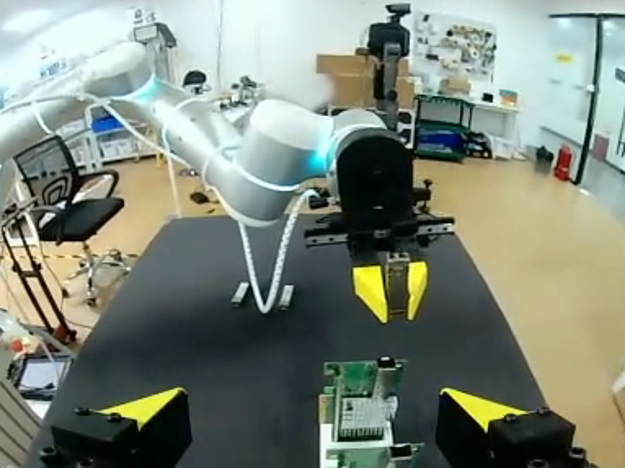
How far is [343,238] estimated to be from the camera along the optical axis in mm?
309

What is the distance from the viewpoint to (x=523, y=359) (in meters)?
0.404

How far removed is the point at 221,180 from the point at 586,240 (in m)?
2.801

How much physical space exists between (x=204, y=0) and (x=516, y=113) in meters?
3.903

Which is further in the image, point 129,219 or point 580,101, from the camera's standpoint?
point 580,101

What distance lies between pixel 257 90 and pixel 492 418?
3.365 metres

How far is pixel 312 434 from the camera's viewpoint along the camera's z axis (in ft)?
1.098

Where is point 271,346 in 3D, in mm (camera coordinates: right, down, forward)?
(-58, 155, 457)

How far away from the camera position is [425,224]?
0.977 ft

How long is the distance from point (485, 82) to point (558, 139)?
1226 millimetres

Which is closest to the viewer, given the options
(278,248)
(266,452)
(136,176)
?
(266,452)

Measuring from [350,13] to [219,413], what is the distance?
384.8 cm

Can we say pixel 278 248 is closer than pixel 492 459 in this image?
No

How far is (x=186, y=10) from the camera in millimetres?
3114

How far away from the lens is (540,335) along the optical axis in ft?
4.411

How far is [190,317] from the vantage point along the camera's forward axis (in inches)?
20.09

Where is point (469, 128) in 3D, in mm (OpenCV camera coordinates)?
(1786, -1276, 3581)

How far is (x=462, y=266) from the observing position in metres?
0.613

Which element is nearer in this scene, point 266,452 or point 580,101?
point 266,452

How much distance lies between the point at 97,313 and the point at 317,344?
1698mm

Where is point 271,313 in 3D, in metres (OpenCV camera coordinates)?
(-0.063, 0.122, 0.517)

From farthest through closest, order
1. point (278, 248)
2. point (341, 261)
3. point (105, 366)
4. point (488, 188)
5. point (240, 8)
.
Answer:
1. point (240, 8)
2. point (488, 188)
3. point (278, 248)
4. point (341, 261)
5. point (105, 366)

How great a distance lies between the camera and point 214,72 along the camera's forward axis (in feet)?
11.377
